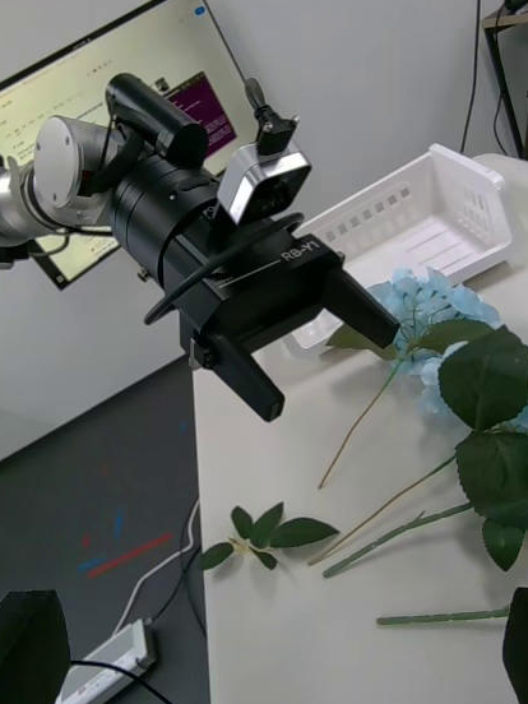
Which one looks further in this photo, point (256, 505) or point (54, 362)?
point (54, 362)

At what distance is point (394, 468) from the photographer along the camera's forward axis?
1.761ft

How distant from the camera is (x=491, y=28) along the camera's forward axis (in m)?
2.03

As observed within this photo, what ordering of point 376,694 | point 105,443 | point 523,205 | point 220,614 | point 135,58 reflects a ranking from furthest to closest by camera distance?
1. point 105,443
2. point 135,58
3. point 523,205
4. point 220,614
5. point 376,694

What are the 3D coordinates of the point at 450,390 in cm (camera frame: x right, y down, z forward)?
(18.0, 3.8, 48.0)

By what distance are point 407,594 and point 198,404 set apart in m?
0.51

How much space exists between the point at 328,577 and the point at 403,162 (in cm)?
231.1

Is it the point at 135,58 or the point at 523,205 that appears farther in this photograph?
the point at 135,58

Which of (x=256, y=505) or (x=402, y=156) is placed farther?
(x=402, y=156)

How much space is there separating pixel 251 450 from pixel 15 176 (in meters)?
0.43

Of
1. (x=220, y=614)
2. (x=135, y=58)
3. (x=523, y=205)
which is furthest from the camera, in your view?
(x=135, y=58)

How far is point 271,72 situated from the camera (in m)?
2.13

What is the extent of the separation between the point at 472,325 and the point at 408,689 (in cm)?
33.2

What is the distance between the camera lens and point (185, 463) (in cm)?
208.6

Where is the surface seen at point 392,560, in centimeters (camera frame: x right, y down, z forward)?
(11.9, 19.4, 45.9)

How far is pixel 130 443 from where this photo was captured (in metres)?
2.44

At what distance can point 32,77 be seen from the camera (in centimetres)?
172.8

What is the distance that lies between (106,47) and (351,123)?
1.07m

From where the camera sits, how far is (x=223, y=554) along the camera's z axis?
0.55 metres

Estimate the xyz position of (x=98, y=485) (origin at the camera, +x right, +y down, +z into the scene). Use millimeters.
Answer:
(-756, 612, 2300)

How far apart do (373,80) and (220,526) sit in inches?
85.61

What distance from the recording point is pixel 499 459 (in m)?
0.42

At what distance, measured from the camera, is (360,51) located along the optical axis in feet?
6.95
